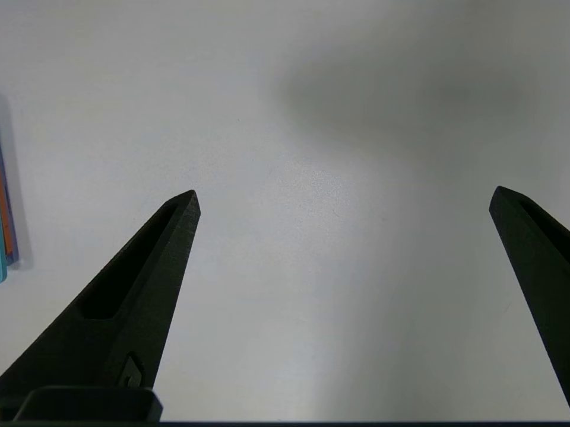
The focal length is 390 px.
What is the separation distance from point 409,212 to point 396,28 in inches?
3.89

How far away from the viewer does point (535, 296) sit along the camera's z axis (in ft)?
0.308

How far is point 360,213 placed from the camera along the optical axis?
224mm

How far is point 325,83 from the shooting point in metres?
0.207

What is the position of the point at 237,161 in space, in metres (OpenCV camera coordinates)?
(-0.027, -0.030, 0.227)

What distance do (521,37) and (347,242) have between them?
0.141 meters

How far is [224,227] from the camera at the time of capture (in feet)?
0.790

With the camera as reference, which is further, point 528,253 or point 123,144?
point 123,144

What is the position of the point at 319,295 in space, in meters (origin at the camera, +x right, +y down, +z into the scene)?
(0.022, 0.052, 0.243)

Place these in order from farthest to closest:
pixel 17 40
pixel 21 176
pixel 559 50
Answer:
1. pixel 21 176
2. pixel 17 40
3. pixel 559 50

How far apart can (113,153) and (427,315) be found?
0.215m

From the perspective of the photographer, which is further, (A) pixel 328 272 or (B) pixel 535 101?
(A) pixel 328 272

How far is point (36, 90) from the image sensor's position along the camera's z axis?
23.5 centimetres

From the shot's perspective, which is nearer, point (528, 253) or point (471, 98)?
point (528, 253)

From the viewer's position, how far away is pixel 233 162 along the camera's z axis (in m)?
0.228

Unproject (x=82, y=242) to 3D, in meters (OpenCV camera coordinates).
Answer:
(-0.131, 0.019, 0.261)

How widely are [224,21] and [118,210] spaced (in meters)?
0.130

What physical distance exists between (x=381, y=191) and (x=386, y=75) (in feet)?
0.206

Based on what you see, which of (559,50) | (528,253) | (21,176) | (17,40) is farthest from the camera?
(21,176)

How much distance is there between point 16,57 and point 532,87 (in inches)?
11.12

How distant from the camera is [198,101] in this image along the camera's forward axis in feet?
0.726

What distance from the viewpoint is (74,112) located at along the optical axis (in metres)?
0.235

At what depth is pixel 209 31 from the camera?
0.687 feet
